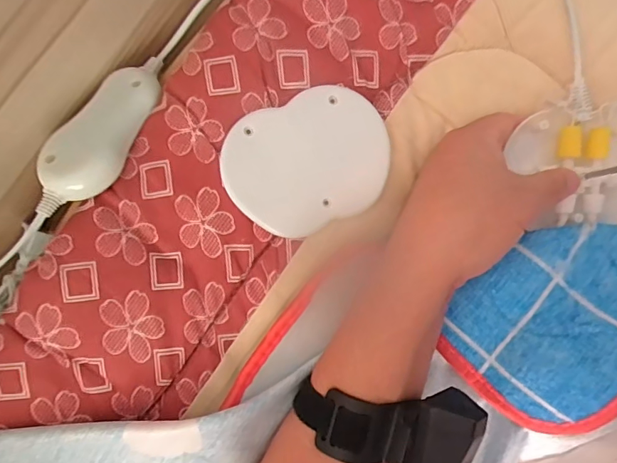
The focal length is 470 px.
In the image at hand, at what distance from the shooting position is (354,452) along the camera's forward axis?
0.255m

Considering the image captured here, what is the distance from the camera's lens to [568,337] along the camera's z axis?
27.9 centimetres

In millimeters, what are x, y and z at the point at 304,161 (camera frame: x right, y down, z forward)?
(-2, -44, 297)

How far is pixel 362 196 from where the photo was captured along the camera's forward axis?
304 millimetres

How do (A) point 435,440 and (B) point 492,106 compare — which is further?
(B) point 492,106

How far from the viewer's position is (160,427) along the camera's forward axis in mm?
276

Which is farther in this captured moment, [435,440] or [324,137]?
[324,137]

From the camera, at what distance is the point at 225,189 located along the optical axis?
293 mm

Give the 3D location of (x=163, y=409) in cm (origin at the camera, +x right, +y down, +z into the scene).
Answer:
(-9.2, 11.3, 30.0)

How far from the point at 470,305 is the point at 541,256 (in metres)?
0.054

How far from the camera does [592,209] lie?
0.299 m

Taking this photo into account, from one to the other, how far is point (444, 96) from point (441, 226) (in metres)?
0.116

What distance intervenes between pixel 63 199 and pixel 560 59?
12.74 inches

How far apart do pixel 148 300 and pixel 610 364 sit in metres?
0.278

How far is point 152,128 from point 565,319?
284mm

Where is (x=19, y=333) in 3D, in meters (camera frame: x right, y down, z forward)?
(-0.172, 0.061, 0.288)

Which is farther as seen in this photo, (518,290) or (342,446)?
(518,290)

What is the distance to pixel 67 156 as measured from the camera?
0.933 feet

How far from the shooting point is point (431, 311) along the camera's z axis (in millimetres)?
254

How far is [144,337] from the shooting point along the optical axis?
0.949 ft

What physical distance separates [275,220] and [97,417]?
0.165 m
